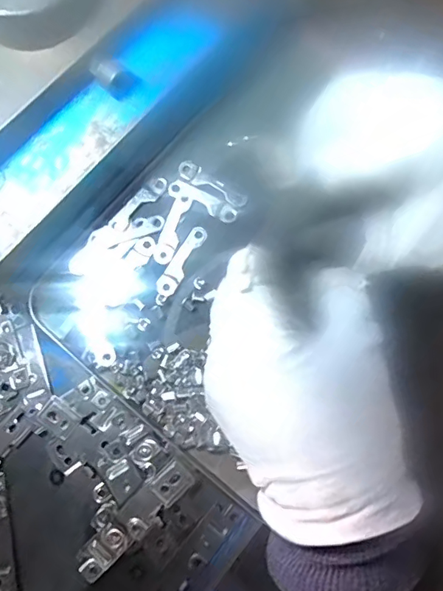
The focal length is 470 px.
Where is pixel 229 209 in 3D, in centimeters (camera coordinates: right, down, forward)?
(0.5, -5.3, 29.4)

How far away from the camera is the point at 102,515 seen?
0.298m

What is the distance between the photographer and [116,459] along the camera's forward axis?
11.86 inches

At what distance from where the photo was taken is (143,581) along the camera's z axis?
296 mm

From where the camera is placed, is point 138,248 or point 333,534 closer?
point 333,534

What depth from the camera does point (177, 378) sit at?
26.8 cm

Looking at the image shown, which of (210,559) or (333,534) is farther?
(210,559)

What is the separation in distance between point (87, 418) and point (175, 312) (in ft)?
0.323

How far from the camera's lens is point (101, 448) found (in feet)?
1.003

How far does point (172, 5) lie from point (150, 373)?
20.4 centimetres

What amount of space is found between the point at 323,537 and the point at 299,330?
7.9 cm

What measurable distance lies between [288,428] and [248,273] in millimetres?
65

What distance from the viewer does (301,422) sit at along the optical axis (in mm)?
181

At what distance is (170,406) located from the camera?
262 millimetres

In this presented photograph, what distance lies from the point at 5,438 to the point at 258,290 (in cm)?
21.3

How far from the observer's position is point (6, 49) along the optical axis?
0.232 metres

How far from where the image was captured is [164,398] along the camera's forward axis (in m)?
0.263

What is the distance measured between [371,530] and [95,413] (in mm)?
193

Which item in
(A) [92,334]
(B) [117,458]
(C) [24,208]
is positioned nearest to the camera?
(C) [24,208]

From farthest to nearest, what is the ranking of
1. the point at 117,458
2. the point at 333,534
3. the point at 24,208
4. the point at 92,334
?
the point at 117,458, the point at 92,334, the point at 24,208, the point at 333,534

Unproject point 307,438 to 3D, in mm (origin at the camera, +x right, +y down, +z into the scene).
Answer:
(33, 54, 180)

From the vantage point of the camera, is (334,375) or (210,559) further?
(210,559)

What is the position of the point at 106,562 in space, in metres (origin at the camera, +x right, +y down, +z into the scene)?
(-0.070, 0.163, 0.289)
